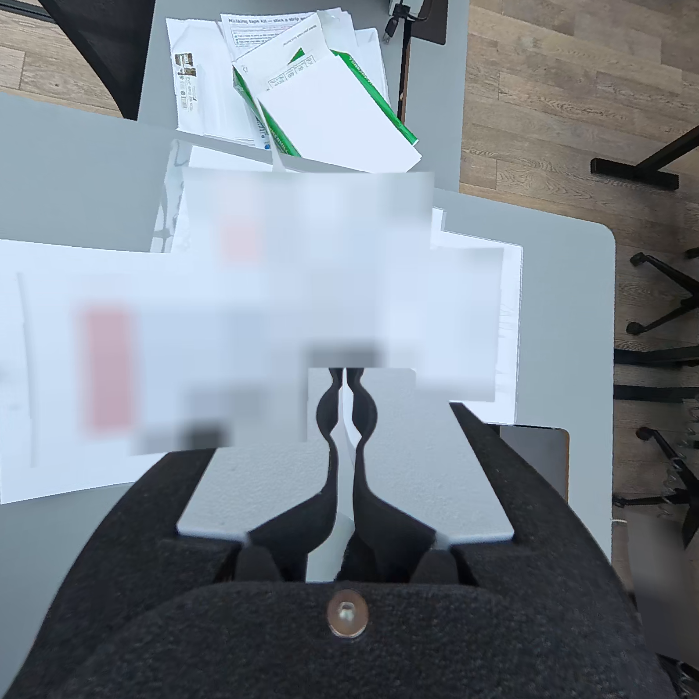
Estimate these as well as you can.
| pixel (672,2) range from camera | 2.3 m |
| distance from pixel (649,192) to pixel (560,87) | 0.8 m |
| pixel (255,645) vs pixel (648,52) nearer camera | Pixel (255,645) |
